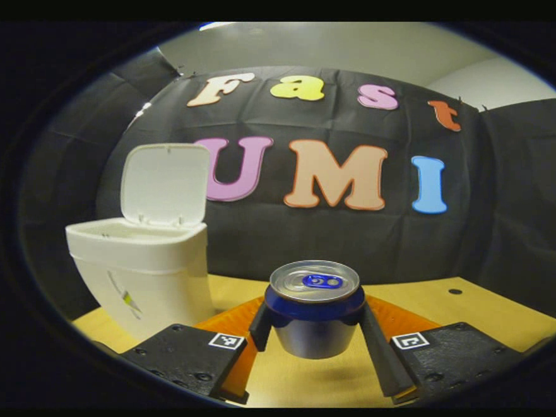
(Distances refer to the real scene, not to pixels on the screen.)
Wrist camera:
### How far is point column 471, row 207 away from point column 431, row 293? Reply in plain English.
40.9 cm or so.

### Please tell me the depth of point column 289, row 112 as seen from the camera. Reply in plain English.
Maybe 66.8 cm.

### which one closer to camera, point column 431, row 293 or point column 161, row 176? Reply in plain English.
That's point column 161, row 176.

